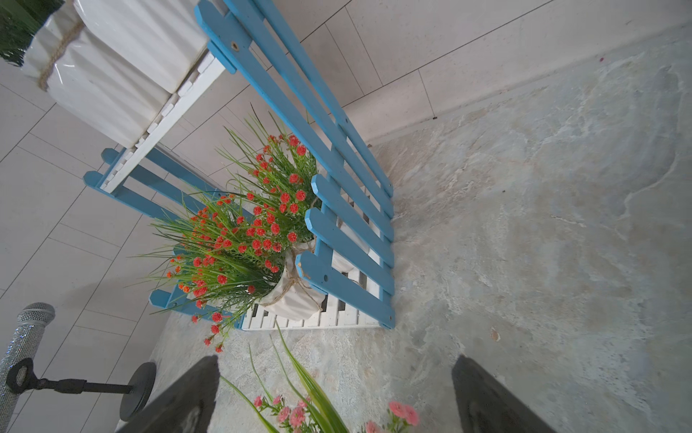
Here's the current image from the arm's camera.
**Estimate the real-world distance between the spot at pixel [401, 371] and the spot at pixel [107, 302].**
About 0.805m.

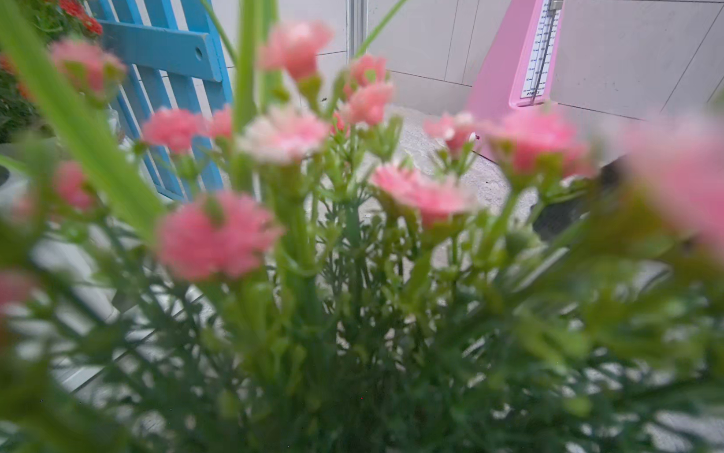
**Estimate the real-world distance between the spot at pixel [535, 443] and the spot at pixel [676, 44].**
About 0.532m.

